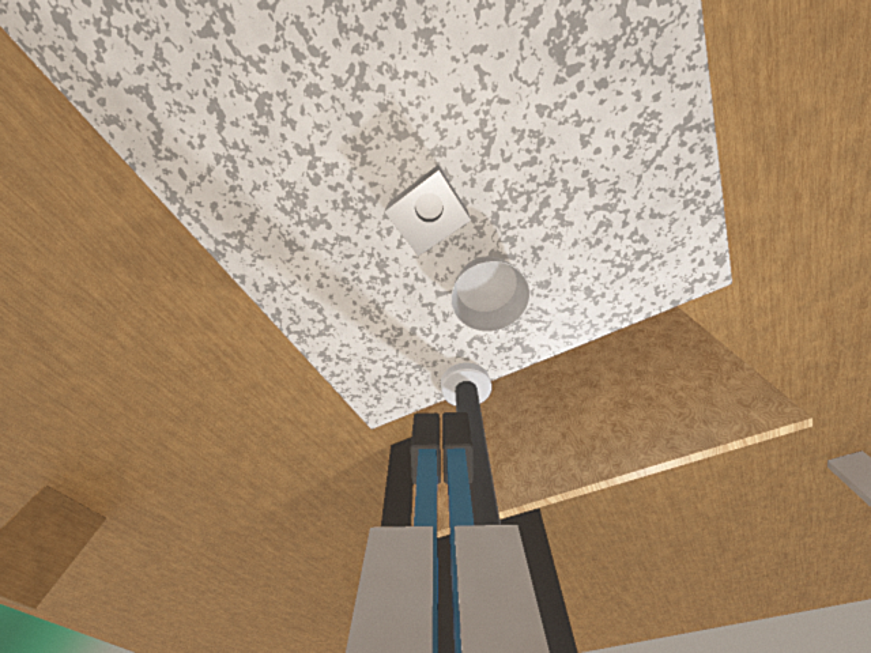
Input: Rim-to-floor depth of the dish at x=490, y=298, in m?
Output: around 0.043 meters
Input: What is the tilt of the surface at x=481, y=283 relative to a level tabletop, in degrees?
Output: around 0°
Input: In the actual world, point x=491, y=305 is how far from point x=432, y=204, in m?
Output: around 0.185 meters
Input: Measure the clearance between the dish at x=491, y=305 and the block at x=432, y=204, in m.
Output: around 0.053 meters
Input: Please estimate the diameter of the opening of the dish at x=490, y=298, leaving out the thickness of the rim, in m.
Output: around 0.109 meters
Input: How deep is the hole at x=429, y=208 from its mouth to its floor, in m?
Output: around 0.018 meters
